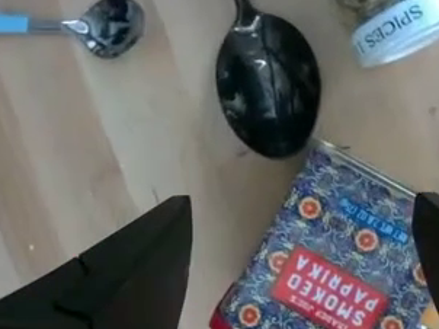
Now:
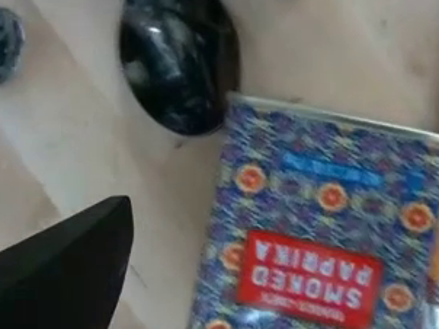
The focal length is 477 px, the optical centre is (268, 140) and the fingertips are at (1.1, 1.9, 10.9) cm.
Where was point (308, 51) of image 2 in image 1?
[369, 115]
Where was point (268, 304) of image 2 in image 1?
[293, 304]
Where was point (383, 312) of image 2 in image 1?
out of view
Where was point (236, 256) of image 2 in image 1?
[280, 262]
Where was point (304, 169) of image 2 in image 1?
[353, 214]
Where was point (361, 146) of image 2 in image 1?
[401, 210]
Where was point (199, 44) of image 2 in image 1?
[295, 99]
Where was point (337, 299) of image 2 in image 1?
[346, 315]
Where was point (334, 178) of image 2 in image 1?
[373, 227]
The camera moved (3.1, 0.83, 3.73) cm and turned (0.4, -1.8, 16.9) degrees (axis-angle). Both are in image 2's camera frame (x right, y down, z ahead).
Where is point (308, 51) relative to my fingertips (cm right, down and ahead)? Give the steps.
Same point in image 1: (369, 115)
Lens distortion: small
Without the rotation = (369, 115) rotated by (-0.4, 1.8, -16.9) degrees = (373, 87)
Shift in x = 373 - 308 = 65 px
Pixels from centre = 373 - 268 = 105 px
Depth = (focal length * move right - pixels from centre * move ahead) / shift = (477 * 3.1 - 105 * 3.73) / 65 = (1478.7 - 391.65) / 65 = 1087.05 / 65 = 16.7 cm
Right of the camera = (x - centre x) * depth / focal length = (308 - 268) * 16.7 / 477 = 1.4 cm
Down from the camera = (y - centre y) * depth / focal length = (51 - 140) * 16.7 / 477 = -3.1 cm
From the fingertips = (right, down, depth) - fingertips = (1.4, -3.1, 16.7) - (1.1, 1.9, 10.9) = (0.3, -5.0, 5.8) cm
Is that point where the fingertips would close? no
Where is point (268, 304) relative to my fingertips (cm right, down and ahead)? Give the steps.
Same point in image 1: (293, 304)
Lens distortion: small
Without the rotation = (293, 304) rotated by (-0.4, 1.8, -16.9) degrees = (355, 292)
Shift in x = 355 - 268 = 87 px
Pixels from centre = 355 - 268 = 87 px
Depth = (focal length * move right - pixels from centre * move ahead) / shift = (477 * 3.1 - 87 * 3.73) / 87 = (1478.7 - 324.51) / 87 = 1154.19 / 87 = 13.3 cm
Right of the camera = (x - centre x) * depth / focal length = (268 - 268) * 13.3 / 477 = 0.0 cm
Down from the camera = (y - centre y) * depth / focal length = (304 - 140) * 13.3 / 477 = 4.6 cm
From the fingertips = (right, down, depth) - fingertips = (0.0, 4.6, 13.3) - (1.1, 1.9, 10.9) = (-1.1, 2.7, 2.4) cm
Is that point where the fingertips would close? no
